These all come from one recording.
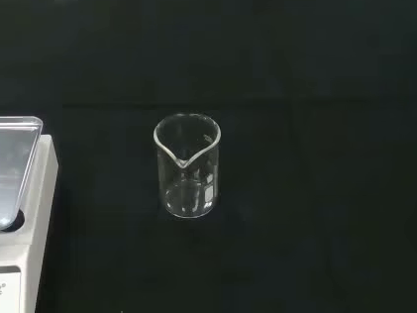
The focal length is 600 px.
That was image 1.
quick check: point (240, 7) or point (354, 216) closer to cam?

Comparing how far point (240, 7) and point (354, 216) are from the camera, the nearer is point (354, 216).

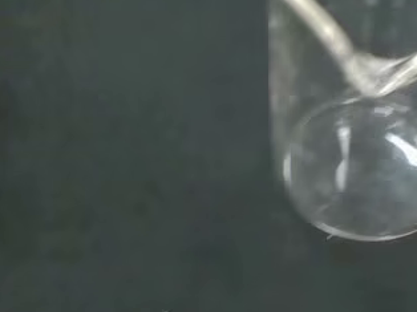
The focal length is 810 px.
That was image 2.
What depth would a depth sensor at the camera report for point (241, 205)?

Point (241, 205) is at a depth of 26.6 cm.

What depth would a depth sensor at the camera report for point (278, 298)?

From the look of it, point (278, 298) is 24.6 cm from the camera.

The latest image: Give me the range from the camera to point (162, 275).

From the lens, point (162, 275) is about 25.3 cm away.

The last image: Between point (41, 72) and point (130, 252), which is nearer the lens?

For point (130, 252) versus point (41, 72), closer to the camera is point (130, 252).

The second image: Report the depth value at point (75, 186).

The range from the camera to point (75, 186) is 27.4 cm.

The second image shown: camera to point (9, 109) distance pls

Point (9, 109) appears at a camera distance of 29.4 cm.

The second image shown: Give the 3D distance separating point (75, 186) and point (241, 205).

Point (75, 186) and point (241, 205) are 5.6 cm apart.

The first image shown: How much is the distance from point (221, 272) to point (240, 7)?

The 3D distance between point (221, 272) and point (240, 7) comes to 51.2 cm.

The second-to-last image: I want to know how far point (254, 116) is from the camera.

Point (254, 116) has a depth from the camera of 77.9 cm.

